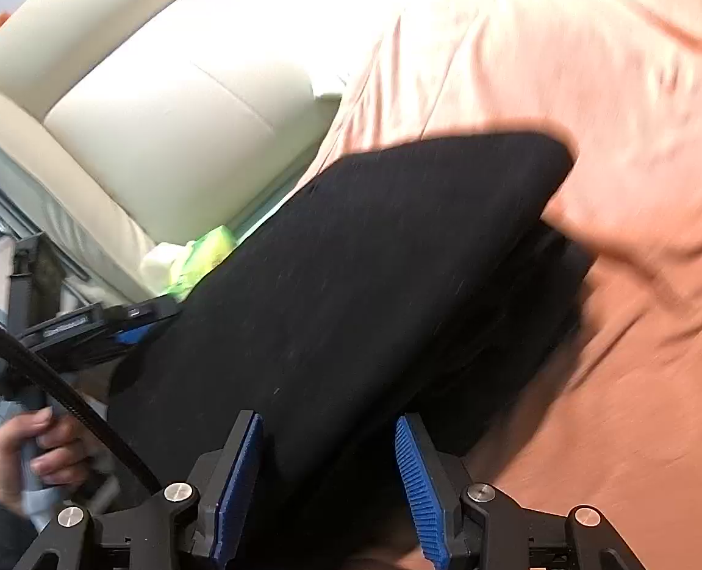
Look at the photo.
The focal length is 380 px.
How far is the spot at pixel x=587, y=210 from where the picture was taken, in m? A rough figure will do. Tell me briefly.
The distance between the lens and the spot at pixel x=587, y=210 is 0.20 m.

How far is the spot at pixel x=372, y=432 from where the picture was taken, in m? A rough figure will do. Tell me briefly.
The distance between the lens and the spot at pixel x=372, y=432 is 0.11 m.

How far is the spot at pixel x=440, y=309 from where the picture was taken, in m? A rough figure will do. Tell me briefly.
The distance between the lens and the spot at pixel x=440, y=309 is 0.11 m.

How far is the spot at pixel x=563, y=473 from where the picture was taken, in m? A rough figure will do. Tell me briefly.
The distance between the lens and the spot at pixel x=563, y=473 is 0.11 m.

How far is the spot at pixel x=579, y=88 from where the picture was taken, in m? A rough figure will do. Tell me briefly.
The distance between the lens and the spot at pixel x=579, y=88 is 0.24 m.

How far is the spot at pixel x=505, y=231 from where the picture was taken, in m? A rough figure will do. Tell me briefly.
The distance between the lens and the spot at pixel x=505, y=231 is 0.12 m.

